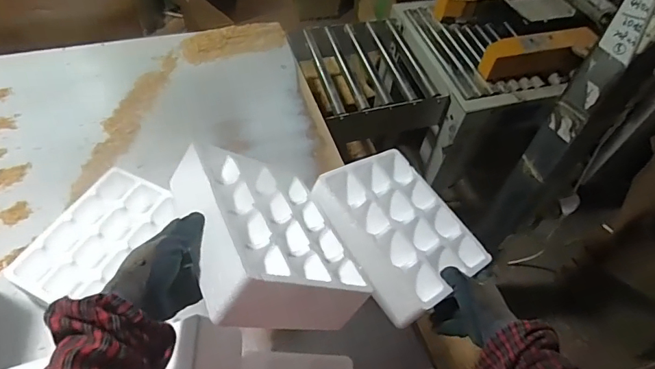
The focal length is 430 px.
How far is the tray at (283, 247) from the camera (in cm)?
52.9
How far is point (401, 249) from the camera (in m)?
0.64
